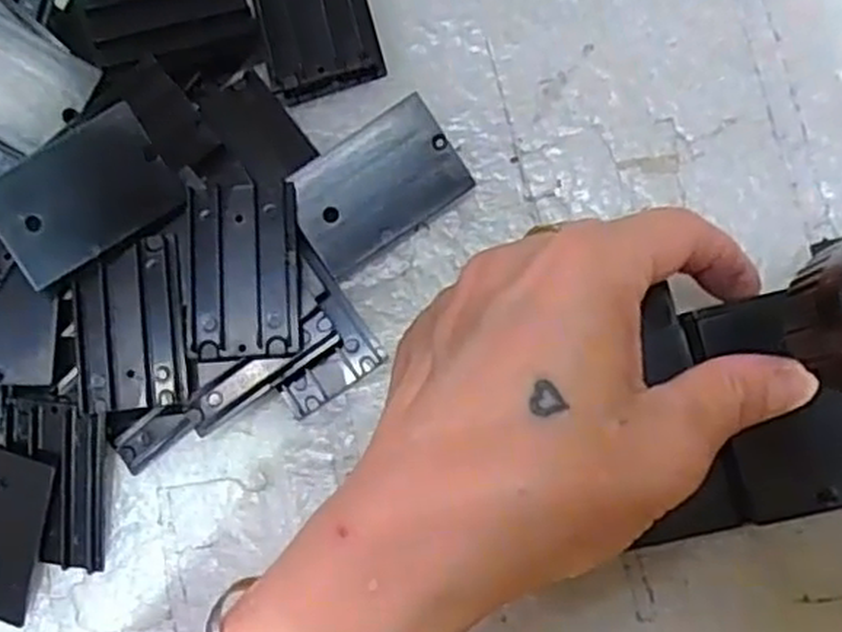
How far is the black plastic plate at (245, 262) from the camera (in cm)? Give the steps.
Edge pixels: (242, 184), (241, 359)
Physical span ≈ 5.6 cm
Apparent span = √((242 − 241)² + (359 − 184)²) = 175 px
Focal length ≈ 820 px
Distance from the camera = focal length × physical span / apparent span = 820 × 5.6 / 175 = 26.2 cm
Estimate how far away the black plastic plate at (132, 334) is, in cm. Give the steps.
Edge pixels: (131, 243), (147, 409)
Physical span ≈ 5.3 cm
Apparent span = √((147 − 131)² + (409 − 243)²) = 167 px
Distance from the camera = focal length × physical span / apparent span = 820 × 5.3 / 167 = 26.0 cm
